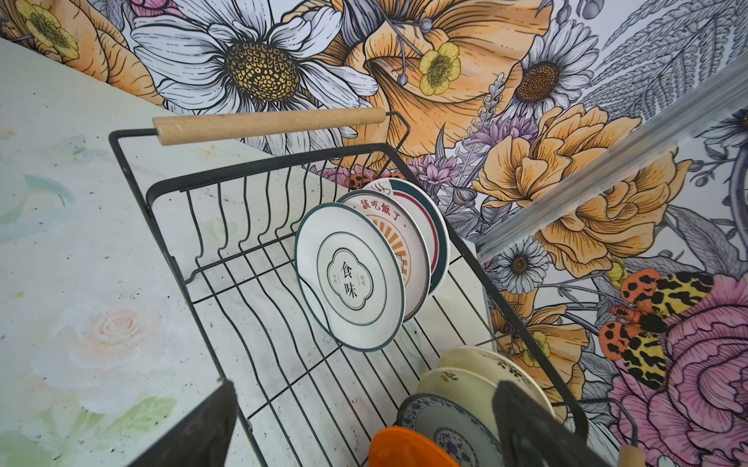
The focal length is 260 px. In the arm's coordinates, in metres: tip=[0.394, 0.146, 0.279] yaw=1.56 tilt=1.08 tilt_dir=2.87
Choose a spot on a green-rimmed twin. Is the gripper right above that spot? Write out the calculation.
Green-rimmed twin: at (350, 283)
Where the gripper would land: (264, 414)
Gap right in the image ~ 0.070 m
Gap up in the image ~ 0.132 m
Image right, in the arm's axes = (cos(yaw), sin(yaw)) = (cos(1.56), sin(1.56)) = (0.011, 1.000)
Image up, in the arm's axes = (-sin(yaw), cos(yaw)) = (-1.000, 0.011)
Move = gap right * image right + gap up * image up = 0.070 * (0.011, 1.000) + 0.132 * (-1.000, 0.011) = (-0.131, 0.071) m
Goal = tip + move = (0.394, 0.146) + (-0.131, 0.071) = (0.263, 0.217) m
Distance to move = sqrt((-0.131)**2 + 0.071**2) = 0.149 m
Lined up (within 0.02 m)? 0.149 >= 0.02, so no
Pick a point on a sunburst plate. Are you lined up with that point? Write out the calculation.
Sunburst plate: at (398, 238)
Where the gripper would land: (264, 414)
Gap right in the image ~ 0.115 m
Gap up in the image ~ 0.177 m
Image right, in the arm's axes = (cos(yaw), sin(yaw)) = (cos(1.56), sin(1.56)) = (0.011, 1.000)
Image up, in the arm's axes = (-sin(yaw), cos(yaw)) = (-1.000, 0.011)
Move = gap right * image right + gap up * image up = 0.115 * (0.011, 1.000) + 0.177 * (-1.000, 0.011) = (-0.176, 0.117) m
Goal = tip + move = (0.394, 0.146) + (-0.176, 0.117) = (0.218, 0.263) m
Distance to move = sqrt((-0.176)**2 + 0.117**2) = 0.211 m
Lined up (within 0.02 m)? 0.211 >= 0.02, so no
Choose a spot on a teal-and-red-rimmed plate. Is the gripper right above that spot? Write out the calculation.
Teal-and-red-rimmed plate: at (431, 226)
Where the gripper would land: (264, 414)
Gap right in the image ~ 0.160 m
Gap up in the image ~ 0.200 m
Image right, in the arm's axes = (cos(yaw), sin(yaw)) = (cos(1.56), sin(1.56)) = (0.011, 1.000)
Image up, in the arm's axes = (-sin(yaw), cos(yaw)) = (-1.000, 0.011)
Move = gap right * image right + gap up * image up = 0.160 * (0.011, 1.000) + 0.200 * (-1.000, 0.011) = (-0.198, 0.162) m
Goal = tip + move = (0.394, 0.146) + (-0.198, 0.162) = (0.196, 0.308) m
Distance to move = sqrt((-0.198)**2 + 0.162**2) = 0.256 m
Lined up (within 0.02 m)? 0.256 >= 0.02, so no
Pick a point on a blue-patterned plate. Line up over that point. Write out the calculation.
Blue-patterned plate: at (449, 428)
Where the gripper would land: (264, 414)
Gap right in the image ~ 0.194 m
Gap up in the image ~ -0.017 m
Image right, in the arm's axes = (cos(yaw), sin(yaw)) = (cos(1.56), sin(1.56)) = (0.011, 1.000)
Image up, in the arm's axes = (-sin(yaw), cos(yaw)) = (-1.000, 0.011)
Move = gap right * image right + gap up * image up = 0.194 * (0.011, 1.000) + (-0.017) * (-1.000, 0.011) = (0.019, 0.194) m
Goal = tip + move = (0.394, 0.146) + (0.019, 0.194) = (0.413, 0.340) m
Distance to move = sqrt(0.019**2 + 0.194**2) = 0.195 m
Lined up to begin with (within 0.02 m)? 0.195 >= 0.02, so no
